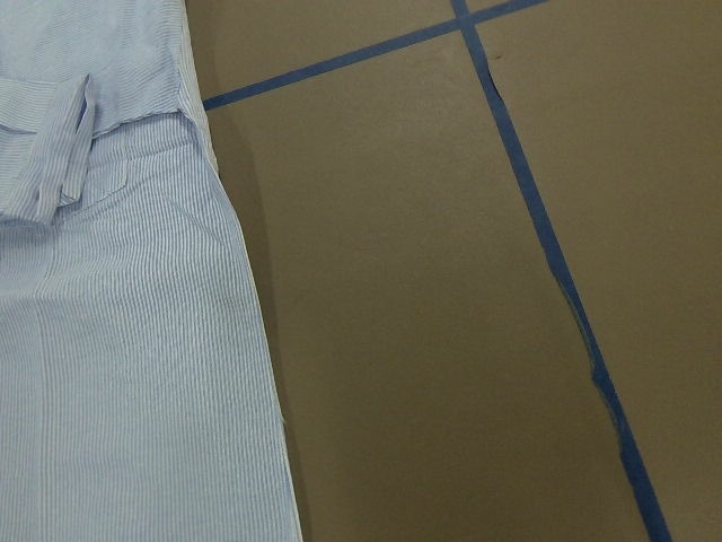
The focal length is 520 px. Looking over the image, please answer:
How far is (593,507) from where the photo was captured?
0.264m

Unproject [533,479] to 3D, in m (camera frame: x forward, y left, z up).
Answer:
(0.273, -0.089, -0.110)

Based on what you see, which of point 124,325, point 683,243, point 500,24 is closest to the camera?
point 683,243

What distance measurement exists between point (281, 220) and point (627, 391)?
228 millimetres

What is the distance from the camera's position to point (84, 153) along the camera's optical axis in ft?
1.270

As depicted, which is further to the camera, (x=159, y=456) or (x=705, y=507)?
(x=159, y=456)

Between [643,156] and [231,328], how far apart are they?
0.274m

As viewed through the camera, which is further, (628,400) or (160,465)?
(160,465)

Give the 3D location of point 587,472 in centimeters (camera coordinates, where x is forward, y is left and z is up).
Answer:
(27.0, -11.6, -10.5)

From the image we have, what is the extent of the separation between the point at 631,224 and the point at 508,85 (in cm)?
12.1

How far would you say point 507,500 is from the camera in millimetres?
272

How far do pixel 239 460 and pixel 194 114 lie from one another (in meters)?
0.232

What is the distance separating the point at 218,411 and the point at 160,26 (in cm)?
30.1

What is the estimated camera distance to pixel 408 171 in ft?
1.116

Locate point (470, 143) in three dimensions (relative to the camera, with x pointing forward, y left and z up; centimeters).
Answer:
(33.8, -7.0, 8.1)

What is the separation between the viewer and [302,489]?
0.292 meters

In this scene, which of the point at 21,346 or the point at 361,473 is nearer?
the point at 361,473

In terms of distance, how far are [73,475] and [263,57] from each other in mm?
311

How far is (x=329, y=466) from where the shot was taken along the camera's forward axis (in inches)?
11.53

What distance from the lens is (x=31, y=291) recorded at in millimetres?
352

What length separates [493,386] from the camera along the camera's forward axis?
0.291 metres

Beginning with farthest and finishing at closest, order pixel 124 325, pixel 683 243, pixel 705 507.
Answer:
pixel 124 325 → pixel 683 243 → pixel 705 507

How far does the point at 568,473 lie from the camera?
0.271 m
